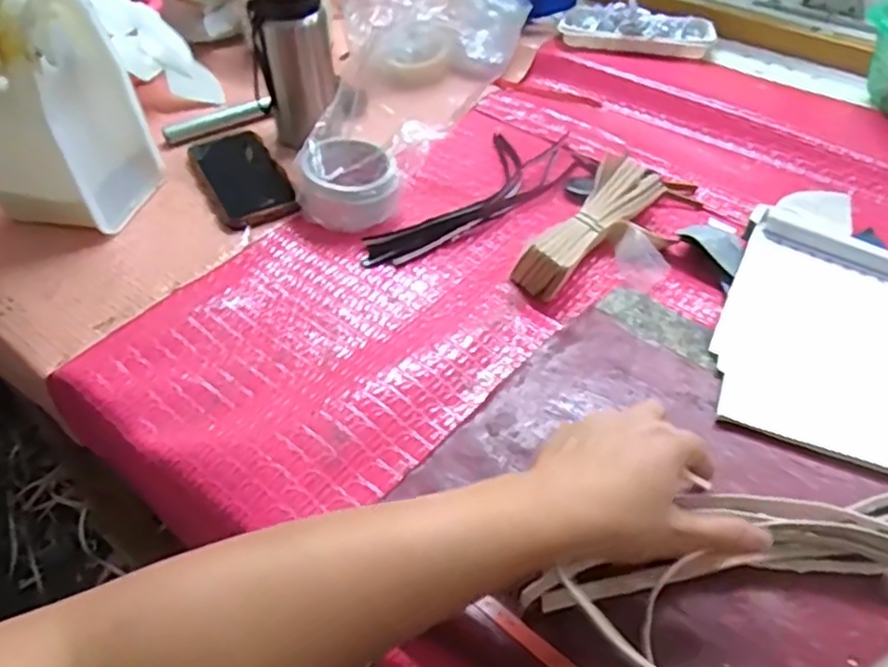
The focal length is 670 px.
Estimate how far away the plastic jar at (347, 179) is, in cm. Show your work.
Endpoints: (295, 185), (400, 185)
Real size ~ 10.4 cm
Size in the image = 400 - 295 = 105 px
Depth = focal length * real size / size in the image = 670 * 10.4 / 105 = 66.4 cm
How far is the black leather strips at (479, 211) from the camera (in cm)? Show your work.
Endpoints: (362, 266), (587, 158)
Real size ~ 25.4 cm
Size in the image = sqrt((587 - 362)**2 + (266 - 158)**2) = 250 px
Depth = focal length * real size / size in the image = 670 * 25.4 / 250 = 68.1 cm
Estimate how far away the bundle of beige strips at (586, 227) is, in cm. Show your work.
Endpoints: (517, 285), (643, 166)
Real size ~ 16.2 cm
Size in the image = sqrt((643 - 517)**2 + (285 - 166)**2) = 173 px
Depth = focal length * real size / size in the image = 670 * 16.2 / 173 = 62.7 cm
